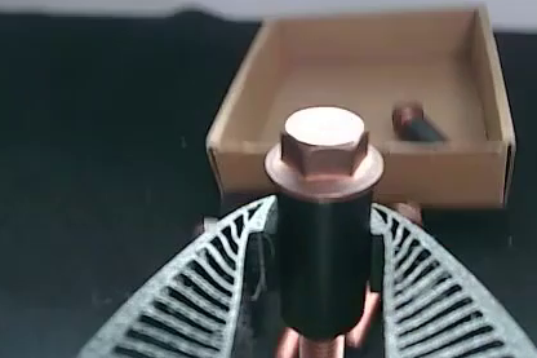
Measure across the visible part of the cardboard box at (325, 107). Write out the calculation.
Actual span ≈ 16.2 cm
Edges: (221, 107), (509, 107)
Span in the image = 509 − 221 = 288 px
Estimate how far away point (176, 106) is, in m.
0.439
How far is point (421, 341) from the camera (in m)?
0.091
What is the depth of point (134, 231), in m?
0.337
